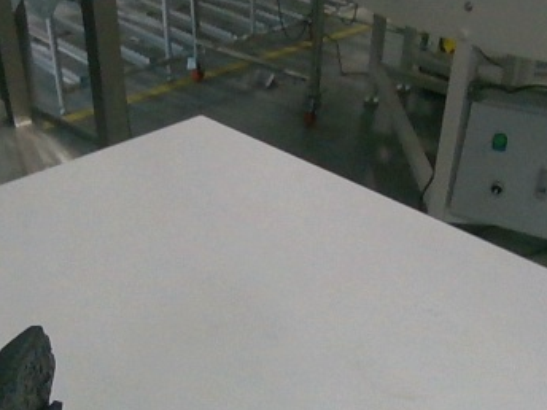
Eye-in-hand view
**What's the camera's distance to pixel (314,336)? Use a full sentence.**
The distance from the camera to pixel (314,336) is 16.9 in.

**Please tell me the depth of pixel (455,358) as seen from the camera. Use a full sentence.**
Pixel (455,358) is at a depth of 16.1 in.

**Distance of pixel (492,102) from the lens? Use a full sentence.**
In camera coordinates, pixel (492,102) has a depth of 63.5 in.

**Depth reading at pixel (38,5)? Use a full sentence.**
Looking through the camera, pixel (38,5) is about 65.7 in away.

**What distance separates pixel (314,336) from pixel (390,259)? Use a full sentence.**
The distance from pixel (314,336) to pixel (390,259) is 4.2 in.

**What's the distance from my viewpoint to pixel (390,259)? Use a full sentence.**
The estimated depth of pixel (390,259) from the camera is 19.8 in.

